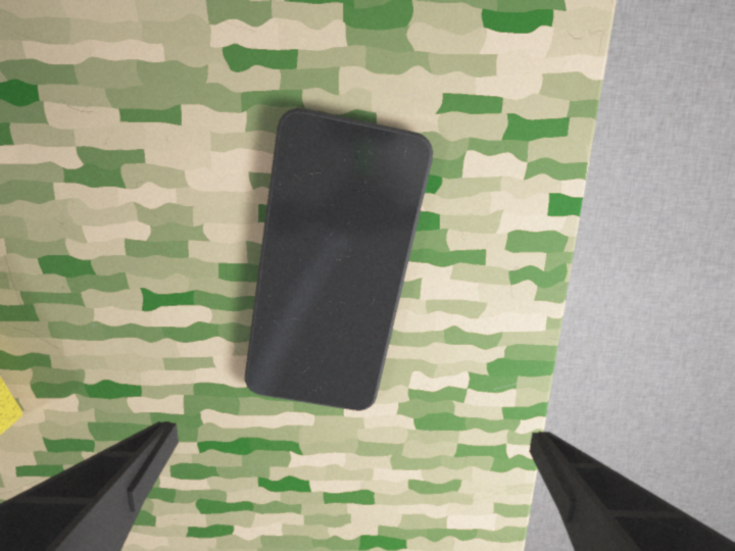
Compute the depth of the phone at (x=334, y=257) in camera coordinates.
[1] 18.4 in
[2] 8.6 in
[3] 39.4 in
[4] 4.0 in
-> [2] 8.6 in
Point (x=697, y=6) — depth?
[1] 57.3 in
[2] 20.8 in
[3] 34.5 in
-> [3] 34.5 in
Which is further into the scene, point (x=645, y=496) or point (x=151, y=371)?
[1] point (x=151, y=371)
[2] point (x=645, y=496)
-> [1] point (x=151, y=371)
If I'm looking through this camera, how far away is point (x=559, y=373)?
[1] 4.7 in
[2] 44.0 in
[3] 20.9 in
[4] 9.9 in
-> [2] 44.0 in
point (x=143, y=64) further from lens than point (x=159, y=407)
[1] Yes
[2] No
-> [2] No
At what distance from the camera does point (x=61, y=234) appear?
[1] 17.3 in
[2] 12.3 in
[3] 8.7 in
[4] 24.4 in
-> [3] 8.7 in
